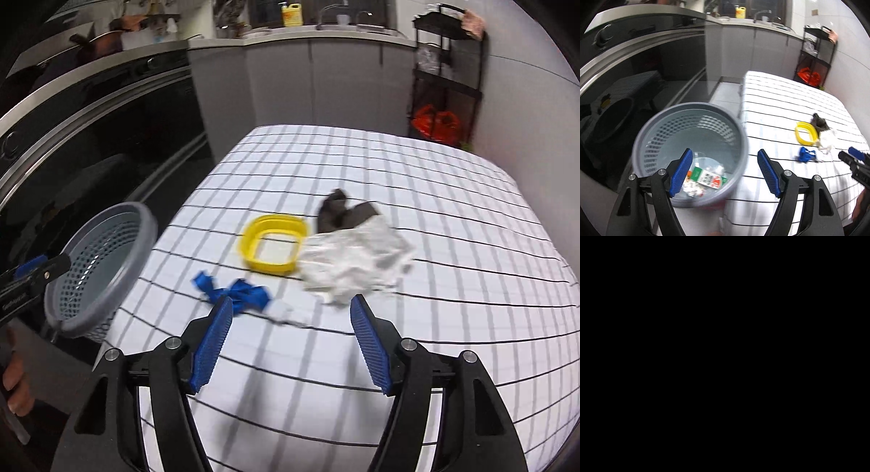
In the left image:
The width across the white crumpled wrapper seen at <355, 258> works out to 60 millimeters.
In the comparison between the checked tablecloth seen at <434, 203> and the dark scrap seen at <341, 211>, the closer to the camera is the dark scrap.
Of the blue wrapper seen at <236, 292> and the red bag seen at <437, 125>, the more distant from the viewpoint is the red bag.
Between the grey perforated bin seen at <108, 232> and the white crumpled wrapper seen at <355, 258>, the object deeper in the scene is the grey perforated bin.
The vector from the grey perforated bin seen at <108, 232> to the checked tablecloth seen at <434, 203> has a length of 611 millimeters.
